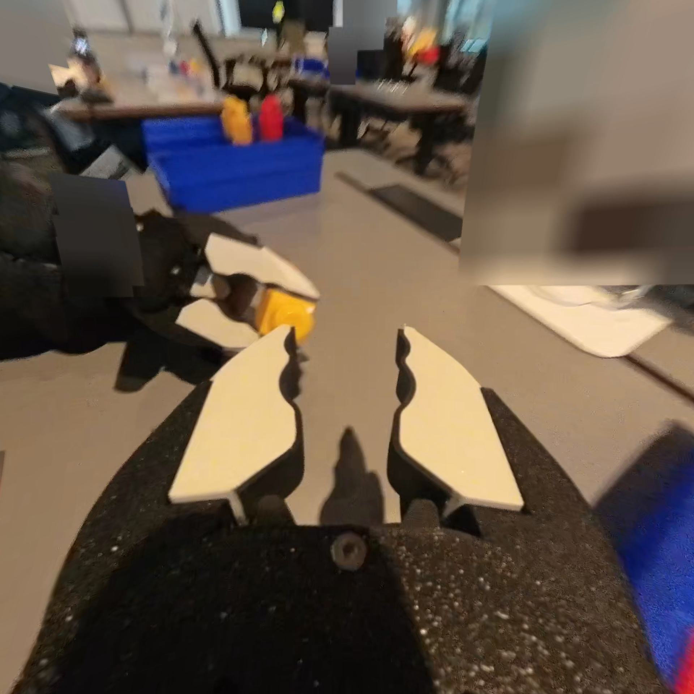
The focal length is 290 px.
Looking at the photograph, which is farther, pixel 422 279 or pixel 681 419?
pixel 422 279

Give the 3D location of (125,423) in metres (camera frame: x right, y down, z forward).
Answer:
(-0.192, 0.066, 0.252)

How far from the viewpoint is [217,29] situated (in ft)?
15.631

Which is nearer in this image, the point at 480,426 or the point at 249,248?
the point at 480,426

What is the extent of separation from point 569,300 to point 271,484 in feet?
1.492

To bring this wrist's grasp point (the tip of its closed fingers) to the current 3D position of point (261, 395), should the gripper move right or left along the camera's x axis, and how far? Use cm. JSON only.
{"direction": "left", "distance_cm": 2.4}

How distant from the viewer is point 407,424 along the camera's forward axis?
76mm

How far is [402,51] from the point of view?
129.94 inches

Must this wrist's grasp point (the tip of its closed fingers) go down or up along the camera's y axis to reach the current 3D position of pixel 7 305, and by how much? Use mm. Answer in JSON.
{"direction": "up", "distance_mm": 28}

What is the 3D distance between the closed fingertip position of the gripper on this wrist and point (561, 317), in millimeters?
354

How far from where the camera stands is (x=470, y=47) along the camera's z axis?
15.577ft

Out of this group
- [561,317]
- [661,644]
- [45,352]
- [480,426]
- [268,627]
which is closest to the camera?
[268,627]

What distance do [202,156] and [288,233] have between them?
0.571ft

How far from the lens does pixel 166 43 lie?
1.580 metres

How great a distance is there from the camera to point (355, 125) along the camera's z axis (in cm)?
294.1

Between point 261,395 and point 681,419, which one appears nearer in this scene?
point 261,395

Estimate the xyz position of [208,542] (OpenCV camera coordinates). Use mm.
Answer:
(-24, 33, 49)

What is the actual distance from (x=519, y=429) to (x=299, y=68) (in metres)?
4.131

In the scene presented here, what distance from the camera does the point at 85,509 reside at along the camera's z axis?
207 millimetres

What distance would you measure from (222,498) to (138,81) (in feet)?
8.348

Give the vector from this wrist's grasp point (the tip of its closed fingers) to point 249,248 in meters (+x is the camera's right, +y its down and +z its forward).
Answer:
(-0.073, -0.064, 0.077)

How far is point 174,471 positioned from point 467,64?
5035 mm

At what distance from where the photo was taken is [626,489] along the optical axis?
0.763ft

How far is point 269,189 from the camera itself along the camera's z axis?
55.6cm

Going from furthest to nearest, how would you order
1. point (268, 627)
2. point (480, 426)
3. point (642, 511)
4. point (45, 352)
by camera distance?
1. point (45, 352)
2. point (642, 511)
3. point (480, 426)
4. point (268, 627)

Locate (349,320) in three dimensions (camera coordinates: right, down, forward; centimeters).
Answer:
(0.3, -3.2, 35.3)

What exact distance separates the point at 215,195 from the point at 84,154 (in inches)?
65.47
